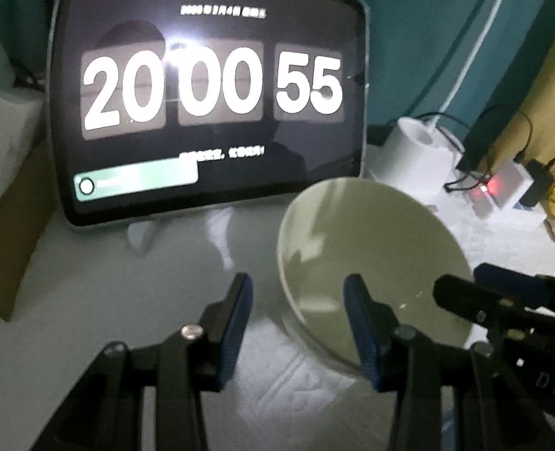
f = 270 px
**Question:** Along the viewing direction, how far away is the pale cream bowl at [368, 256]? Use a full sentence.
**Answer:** The pale cream bowl at [368, 256] is at a depth of 185 mm.

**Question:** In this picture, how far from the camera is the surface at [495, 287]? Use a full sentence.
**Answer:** The surface at [495, 287] sits 123 mm from the camera.

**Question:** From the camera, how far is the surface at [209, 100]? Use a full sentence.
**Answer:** The surface at [209, 100] lies at roughly 162 mm from the camera.

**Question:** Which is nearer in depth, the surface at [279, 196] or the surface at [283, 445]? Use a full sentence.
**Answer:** Of the surface at [279, 196] and the surface at [283, 445], nearest the camera position is the surface at [283, 445].

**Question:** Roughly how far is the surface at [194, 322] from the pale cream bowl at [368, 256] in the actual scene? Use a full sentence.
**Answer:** In the real scene, the surface at [194, 322] and the pale cream bowl at [368, 256] are separated by 126 mm, point to point.

